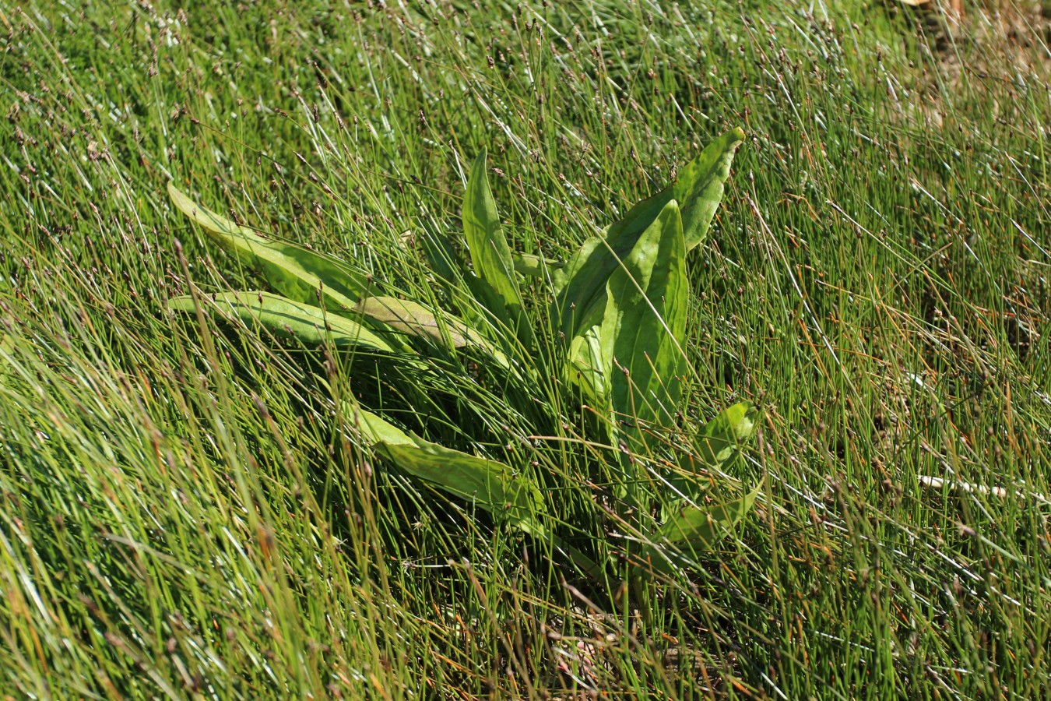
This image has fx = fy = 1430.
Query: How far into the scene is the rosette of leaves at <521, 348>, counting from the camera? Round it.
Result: 0.79 m
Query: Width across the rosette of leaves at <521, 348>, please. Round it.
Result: 0.36 m
